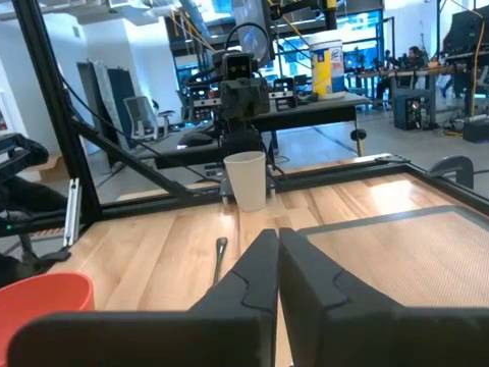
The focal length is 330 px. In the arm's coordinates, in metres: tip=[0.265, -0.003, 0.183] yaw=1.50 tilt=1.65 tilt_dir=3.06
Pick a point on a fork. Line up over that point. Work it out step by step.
Fork: at (220, 258)
Going straight down, the gripper lands: below the picture
Error right in the picture ≈ -0.083 m
Error up in the picture ≈ 0.360 m
Picture right, in the arm's axes = (cos(yaw), sin(yaw)) = (cos(1.50), sin(1.50)) = (0.071, 0.997)
Picture up, in the arm's axes = (-sin(yaw), cos(yaw)) = (-0.997, 0.071)
Move = error right × picture right + error up × picture up = -0.083 × (0.071, 0.997) + 0.360 × (-0.997, 0.071) = (-0.365, -0.057) m
Goal = tip + move = (0.265, -0.003) + (-0.365, -0.057) = (-0.100, -0.060) m
Distance to move = √((-0.365)² + (-0.057)²) = 0.369 m
Lined up to begin with (within 0.02 m)? 0.369 ≥ 0.02, so no
